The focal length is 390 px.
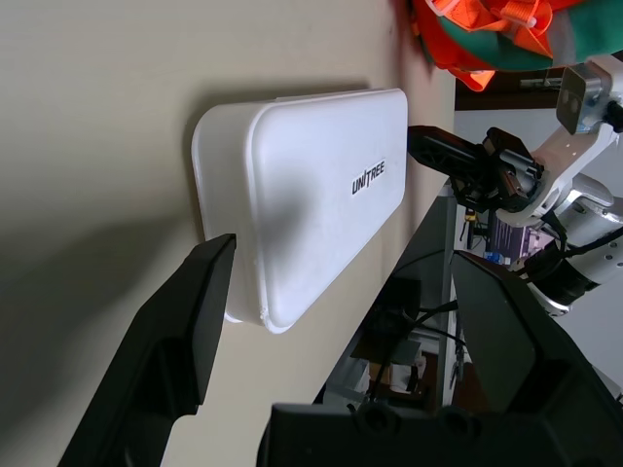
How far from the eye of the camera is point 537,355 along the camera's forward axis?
7.8 cm

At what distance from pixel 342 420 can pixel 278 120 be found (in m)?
0.099

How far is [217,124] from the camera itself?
0.129 metres

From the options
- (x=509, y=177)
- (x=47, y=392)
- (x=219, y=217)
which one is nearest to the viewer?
(x=47, y=392)

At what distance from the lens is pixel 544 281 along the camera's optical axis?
402mm

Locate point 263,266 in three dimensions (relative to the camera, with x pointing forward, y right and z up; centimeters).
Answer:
(13.5, -1.7, -1.1)

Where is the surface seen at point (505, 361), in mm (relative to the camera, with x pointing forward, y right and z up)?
(89, 46, -29)

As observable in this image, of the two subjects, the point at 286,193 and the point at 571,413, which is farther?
the point at 286,193

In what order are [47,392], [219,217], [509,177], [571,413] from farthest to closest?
[509,177], [219,217], [47,392], [571,413]

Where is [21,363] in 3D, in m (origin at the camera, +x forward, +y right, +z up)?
(0.095, -0.072, -0.032)

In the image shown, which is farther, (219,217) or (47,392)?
(219,217)

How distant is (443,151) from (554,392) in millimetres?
288

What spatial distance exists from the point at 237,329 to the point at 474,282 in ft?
0.363

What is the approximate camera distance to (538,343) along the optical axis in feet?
0.259

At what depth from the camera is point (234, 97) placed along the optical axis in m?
0.154

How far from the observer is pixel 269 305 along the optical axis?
0.464 ft

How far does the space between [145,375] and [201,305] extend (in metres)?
0.020

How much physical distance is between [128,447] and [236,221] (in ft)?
0.266

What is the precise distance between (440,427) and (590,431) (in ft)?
0.100

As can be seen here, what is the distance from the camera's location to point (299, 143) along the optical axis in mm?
143

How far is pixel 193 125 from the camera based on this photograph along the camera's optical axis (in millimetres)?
136

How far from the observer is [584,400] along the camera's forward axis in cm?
7.0

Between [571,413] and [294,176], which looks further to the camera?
[294,176]
